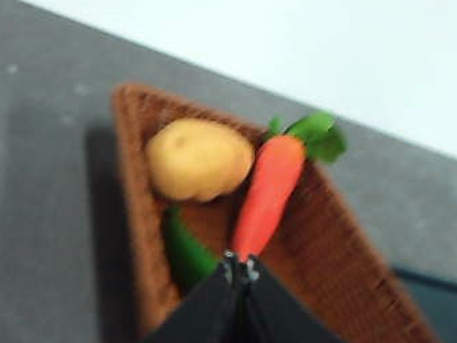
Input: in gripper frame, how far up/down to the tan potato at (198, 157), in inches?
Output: Down 3.7 in
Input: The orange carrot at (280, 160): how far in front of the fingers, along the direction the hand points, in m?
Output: 0.353 m
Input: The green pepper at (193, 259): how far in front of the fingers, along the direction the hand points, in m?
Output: 0.228 m
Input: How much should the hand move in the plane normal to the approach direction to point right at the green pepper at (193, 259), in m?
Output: Left 0.030 m and down 0.130 m
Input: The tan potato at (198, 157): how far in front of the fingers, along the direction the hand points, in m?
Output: 0.311 m
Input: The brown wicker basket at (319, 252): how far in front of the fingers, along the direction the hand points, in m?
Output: 0.303 m
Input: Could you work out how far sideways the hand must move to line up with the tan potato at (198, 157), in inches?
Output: Left 1.2 in
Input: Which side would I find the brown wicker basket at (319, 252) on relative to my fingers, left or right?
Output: Right
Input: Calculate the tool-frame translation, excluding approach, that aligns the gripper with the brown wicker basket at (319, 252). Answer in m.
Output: Right 0.061 m and down 0.168 m
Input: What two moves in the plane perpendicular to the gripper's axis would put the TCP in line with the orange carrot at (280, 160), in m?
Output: Right 0.032 m and down 0.111 m
